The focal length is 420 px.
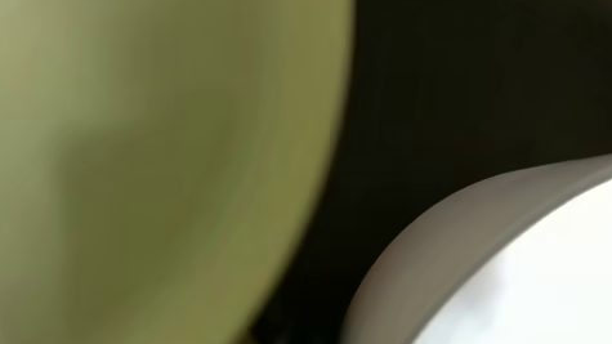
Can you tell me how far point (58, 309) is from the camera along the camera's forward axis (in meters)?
0.082

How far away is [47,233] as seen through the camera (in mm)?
82

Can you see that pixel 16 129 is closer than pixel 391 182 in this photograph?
Yes

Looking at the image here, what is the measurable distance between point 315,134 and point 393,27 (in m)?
0.040

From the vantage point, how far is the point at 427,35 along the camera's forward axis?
9.9cm

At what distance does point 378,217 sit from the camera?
0.100m

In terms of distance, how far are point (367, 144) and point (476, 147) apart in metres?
0.030

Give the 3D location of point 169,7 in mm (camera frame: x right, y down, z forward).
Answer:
(-26, -31, 82)

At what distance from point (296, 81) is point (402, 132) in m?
0.034

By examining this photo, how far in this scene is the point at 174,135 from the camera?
0.084m

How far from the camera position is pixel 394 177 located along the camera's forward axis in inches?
3.94

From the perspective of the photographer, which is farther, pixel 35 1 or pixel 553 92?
pixel 553 92

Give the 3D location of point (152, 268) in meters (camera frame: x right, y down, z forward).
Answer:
(-0.030, 0.019, 0.083)

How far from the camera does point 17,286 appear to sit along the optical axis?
81 millimetres

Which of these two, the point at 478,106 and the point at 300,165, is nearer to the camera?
the point at 300,165

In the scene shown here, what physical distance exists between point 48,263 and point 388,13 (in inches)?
3.47

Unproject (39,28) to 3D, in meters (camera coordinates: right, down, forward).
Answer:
(-0.048, -0.026, 0.079)

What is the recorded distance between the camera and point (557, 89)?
0.360 ft

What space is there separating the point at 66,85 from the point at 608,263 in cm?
13.1

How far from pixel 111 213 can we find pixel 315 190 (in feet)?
0.135

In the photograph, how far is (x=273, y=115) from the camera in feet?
0.265
